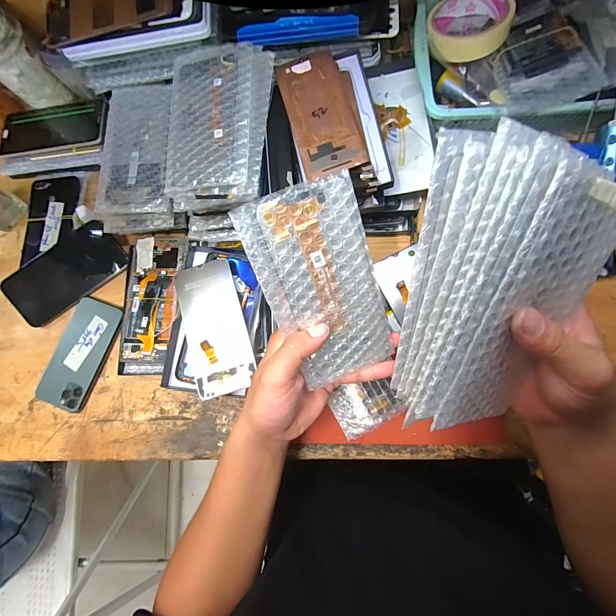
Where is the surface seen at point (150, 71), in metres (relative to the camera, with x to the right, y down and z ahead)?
(-0.191, -0.286, 0.374)

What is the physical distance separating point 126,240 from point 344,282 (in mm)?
342

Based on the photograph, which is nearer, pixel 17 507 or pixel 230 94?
pixel 230 94

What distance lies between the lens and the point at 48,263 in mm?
424

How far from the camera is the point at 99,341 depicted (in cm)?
40.7

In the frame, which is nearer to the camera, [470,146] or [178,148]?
[470,146]

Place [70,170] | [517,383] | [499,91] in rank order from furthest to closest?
1. [70,170]
2. [499,91]
3. [517,383]

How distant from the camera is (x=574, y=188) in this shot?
0.524 ft

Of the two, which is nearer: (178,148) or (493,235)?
(493,235)

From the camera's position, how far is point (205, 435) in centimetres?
37.8

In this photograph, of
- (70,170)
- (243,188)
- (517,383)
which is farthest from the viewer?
(70,170)

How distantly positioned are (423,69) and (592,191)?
29.2 cm

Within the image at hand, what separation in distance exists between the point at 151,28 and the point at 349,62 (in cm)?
22.1

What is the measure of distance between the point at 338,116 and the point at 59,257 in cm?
40.9

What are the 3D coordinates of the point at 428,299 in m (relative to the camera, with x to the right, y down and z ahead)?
(0.078, -0.005, 0.202)

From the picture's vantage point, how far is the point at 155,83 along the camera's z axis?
38.5 centimetres

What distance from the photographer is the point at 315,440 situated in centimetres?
36.7

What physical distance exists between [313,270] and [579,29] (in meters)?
0.394

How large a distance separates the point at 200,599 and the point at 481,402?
295mm

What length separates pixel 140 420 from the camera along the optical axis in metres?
0.388

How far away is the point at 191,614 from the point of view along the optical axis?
27.4 centimetres

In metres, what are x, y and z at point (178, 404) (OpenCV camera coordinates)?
(-0.161, 0.120, 0.389)

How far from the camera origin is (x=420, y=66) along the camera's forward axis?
363 millimetres
